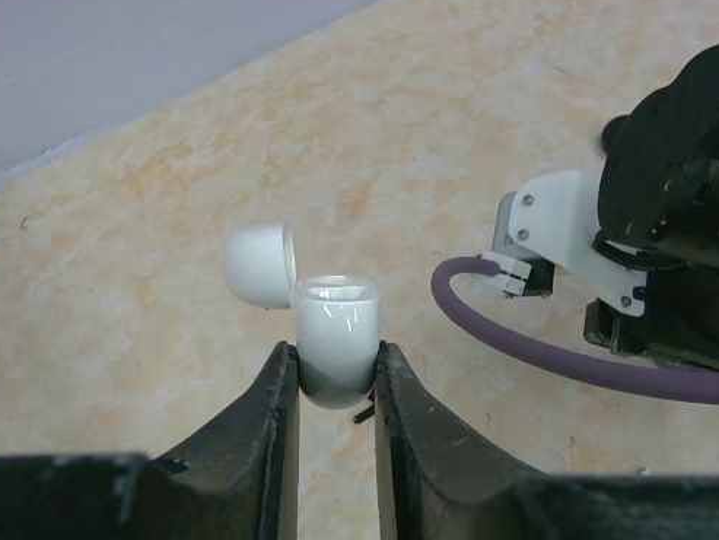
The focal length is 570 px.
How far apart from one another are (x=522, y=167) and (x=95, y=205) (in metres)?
0.400

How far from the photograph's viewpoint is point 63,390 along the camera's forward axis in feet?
1.386

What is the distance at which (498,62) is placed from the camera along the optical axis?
0.607 metres

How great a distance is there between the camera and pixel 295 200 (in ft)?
1.693

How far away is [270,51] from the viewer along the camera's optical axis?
656 millimetres

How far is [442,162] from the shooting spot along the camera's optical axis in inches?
20.76

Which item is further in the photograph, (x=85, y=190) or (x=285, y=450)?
(x=85, y=190)

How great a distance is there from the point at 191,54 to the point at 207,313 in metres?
0.312

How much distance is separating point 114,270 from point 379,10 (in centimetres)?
43.7

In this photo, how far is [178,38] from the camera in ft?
1.933

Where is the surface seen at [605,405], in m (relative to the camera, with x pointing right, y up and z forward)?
(0.164, -0.090, 0.382)

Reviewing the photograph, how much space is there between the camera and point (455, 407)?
39.0 centimetres

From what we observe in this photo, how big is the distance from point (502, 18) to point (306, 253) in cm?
38.1

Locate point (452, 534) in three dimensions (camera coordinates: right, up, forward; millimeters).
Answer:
(9, -26, 56)

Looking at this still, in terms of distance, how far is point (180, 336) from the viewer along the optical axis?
442 mm

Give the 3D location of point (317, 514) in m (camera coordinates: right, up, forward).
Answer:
(-0.027, -0.155, 0.356)

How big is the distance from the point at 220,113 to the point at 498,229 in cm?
39.6

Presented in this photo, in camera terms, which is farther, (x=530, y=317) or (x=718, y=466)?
(x=530, y=317)

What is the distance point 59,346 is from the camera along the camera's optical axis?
446mm

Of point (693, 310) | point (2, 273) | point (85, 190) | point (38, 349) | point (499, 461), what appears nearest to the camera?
point (499, 461)

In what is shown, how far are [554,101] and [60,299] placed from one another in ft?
1.611

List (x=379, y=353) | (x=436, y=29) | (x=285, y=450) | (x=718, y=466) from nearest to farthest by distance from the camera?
(x=285, y=450), (x=379, y=353), (x=718, y=466), (x=436, y=29)

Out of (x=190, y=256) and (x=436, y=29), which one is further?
(x=436, y=29)
